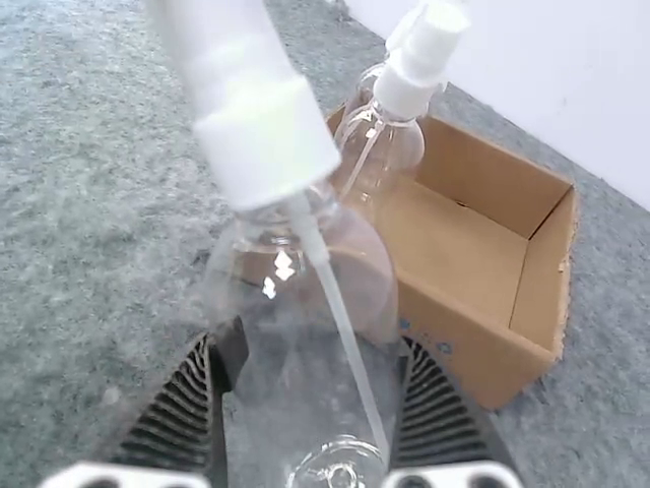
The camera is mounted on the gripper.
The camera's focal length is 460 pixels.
What's the distance from my viewpoint to the surface at (72, 428)?

17.7 centimeters

The surface at (589, 449) closer than the surface at (356, 337)? Reply YES or NO.

NO

Work out how far the surface at (461, 103) is from the camera's viewpoint.

46.8 centimeters

I'm trying to tell which is farther from the camera, the surface at (457, 470) or the surface at (60, 364).

the surface at (60, 364)

Estimate the real-world distance between the surface at (356, 337) and the surface at (72, 428).

14.0 centimeters

What's the camera depth reading for the surface at (396, 114)?

18.8 centimeters

Say how far the surface at (396, 114) is from the surface at (461, 103).

31.2 centimeters

